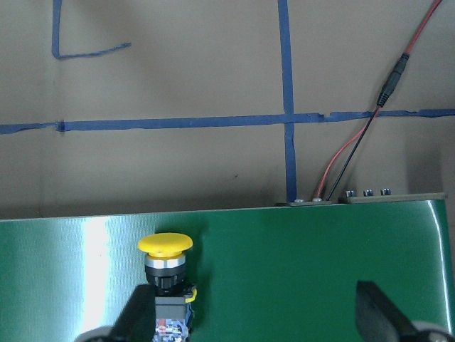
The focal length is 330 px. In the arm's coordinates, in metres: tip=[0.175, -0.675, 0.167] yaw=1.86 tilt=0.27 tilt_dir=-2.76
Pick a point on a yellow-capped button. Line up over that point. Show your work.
Yellow-capped button: at (163, 245)
Where the gripper would land: (248, 265)
Error right in the image ≈ -0.062 m
Error up in the image ≈ 0.017 m
Image right, in the arm's axes = (cos(yaw), sin(yaw)) = (cos(1.86), sin(1.86)) = (-0.285, 0.958)
Image up, in the arm's axes = (-sin(yaw), cos(yaw)) = (-0.958, -0.285)
Move = error right * image right + error up * image up = -0.062 * (-0.285, 0.958) + 0.017 * (-0.958, -0.285) = (0.001, -0.064) m
New position = tip + move = (0.175, -0.675) + (0.001, -0.064) = (0.176, -0.739) m
Length of the move = sqrt(0.001^2 + (-0.064)^2) = 0.064 m
Lined up before the move (within 0.02 m)? 0.064 >= 0.02, so no
